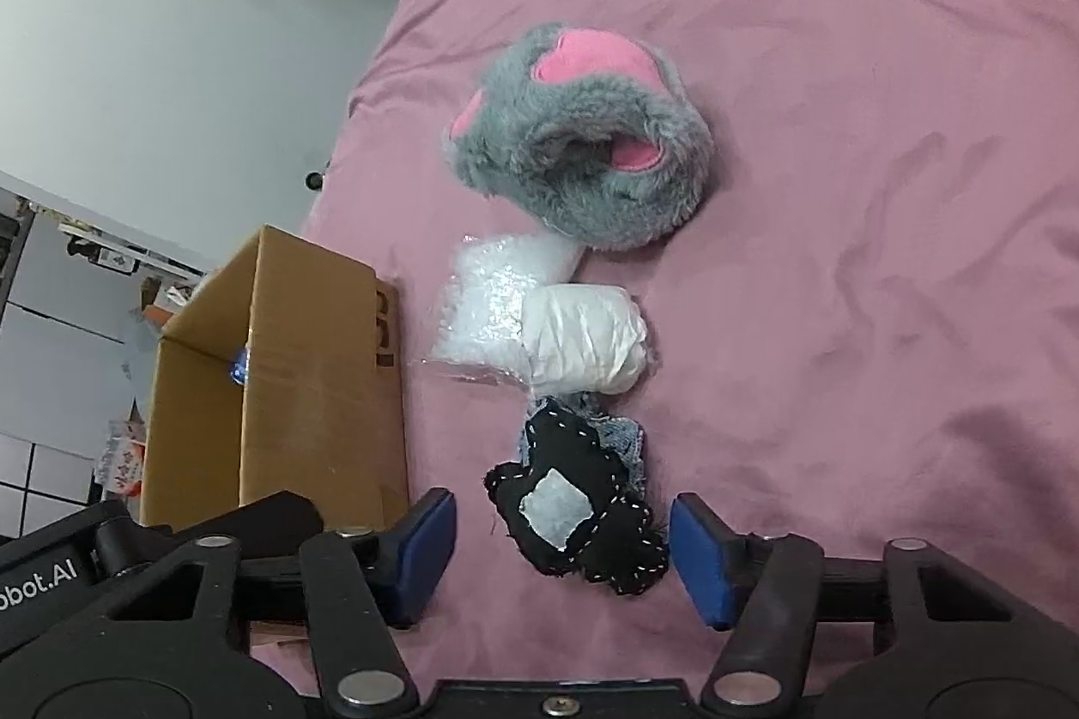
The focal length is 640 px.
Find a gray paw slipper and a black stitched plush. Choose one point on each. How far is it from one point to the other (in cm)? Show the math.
Gray paw slipper: at (583, 141), depth ≈ 20.7 cm
Black stitched plush: at (578, 518), depth ≈ 19.8 cm
Offset in the image plane ≈ 12.3 cm
Depth offset = 20.7 − 19.8 = 0.9 cm
Straight-line distance = √(offset in the image plane² + depth offset²) = √(12.3² + 0.9²) = 12.3 cm
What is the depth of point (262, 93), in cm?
122.1
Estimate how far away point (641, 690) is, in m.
0.06
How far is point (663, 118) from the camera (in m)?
0.19
